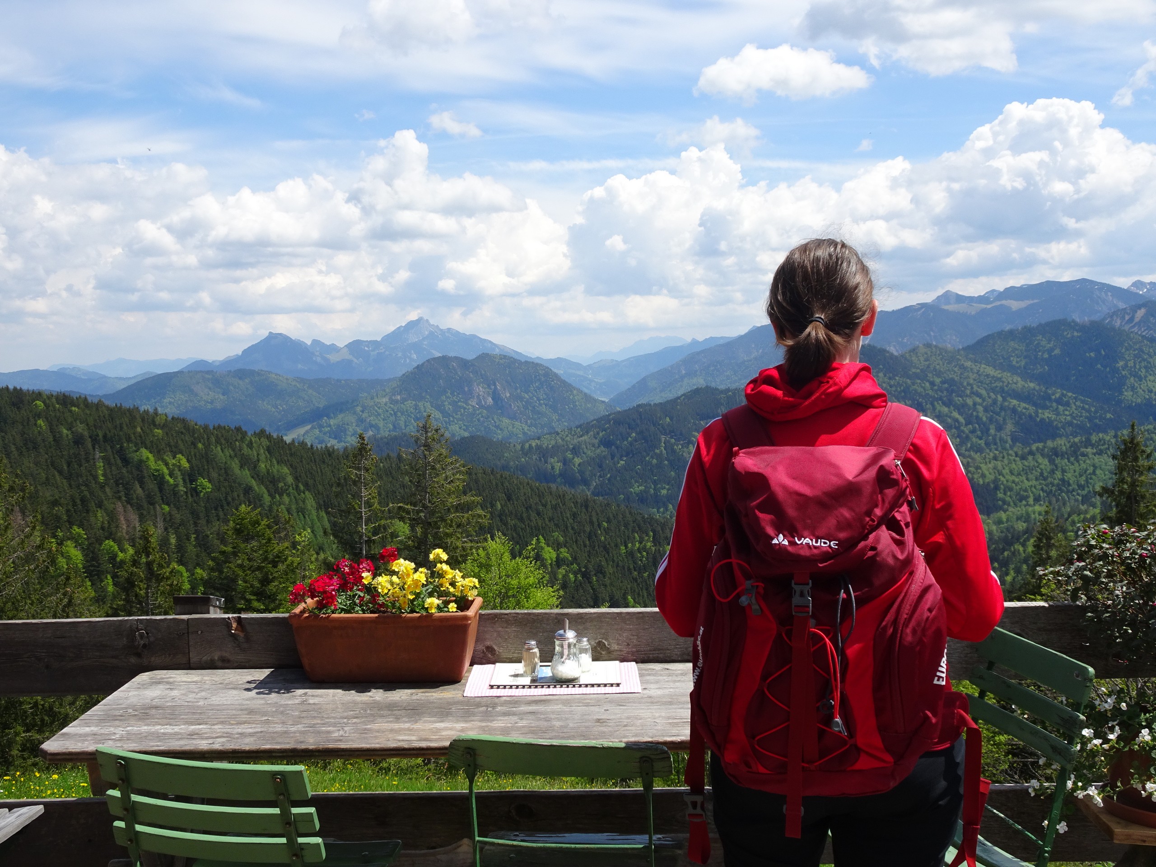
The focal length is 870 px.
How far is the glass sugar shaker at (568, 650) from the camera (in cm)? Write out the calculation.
Edges: (565, 620), (571, 682)
Physical span ~ 24.6 cm
Span in pixels = sqrt((571 - 565)**2 + (682 - 620)**2) = 62 px
Distance from the camera = focal length * physical span / span in pixels = 870 * 24.6 / 62 = 345.2 cm
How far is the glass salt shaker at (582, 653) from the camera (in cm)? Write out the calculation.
Edges: (581, 637), (588, 671)
Physical span ~ 14.3 cm
Span in pixels = sqrt((588 - 581)**2 + (671 - 637)**2) = 35 px
Distance from the camera = focal length * physical span / span in pixels = 870 * 14.3 / 35 = 355.5 cm
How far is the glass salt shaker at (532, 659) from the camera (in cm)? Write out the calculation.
Edges: (530, 640), (530, 678)
Physical span ~ 15.3 cm
Span in pixels = 678 - 640 = 38 px
Distance from the camera = focal length * physical span / span in pixels = 870 * 15.3 / 38 = 350.3 cm
